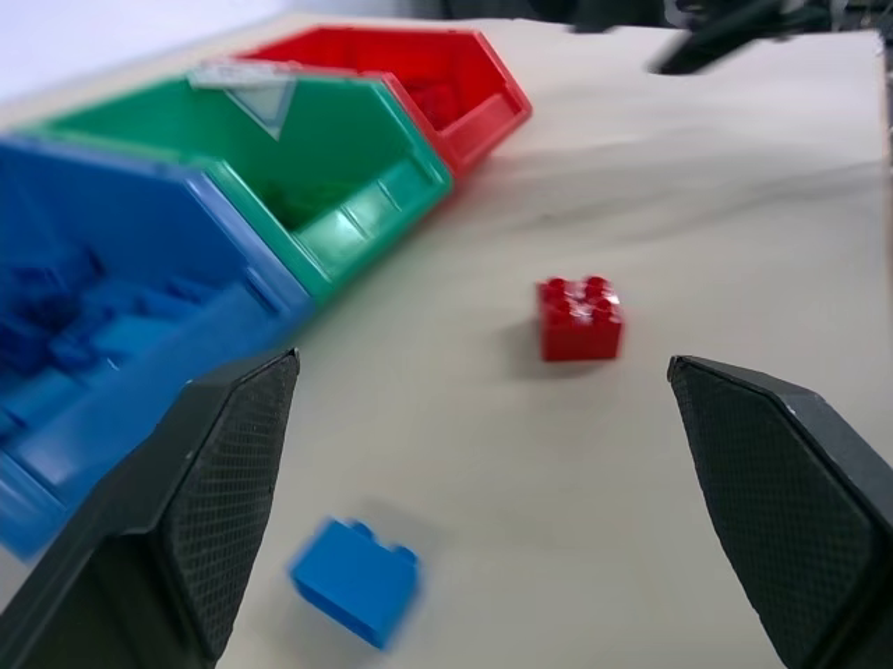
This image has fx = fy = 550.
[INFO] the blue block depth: 150 millimetres
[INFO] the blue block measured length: 33 millimetres
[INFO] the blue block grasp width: 23 millimetres
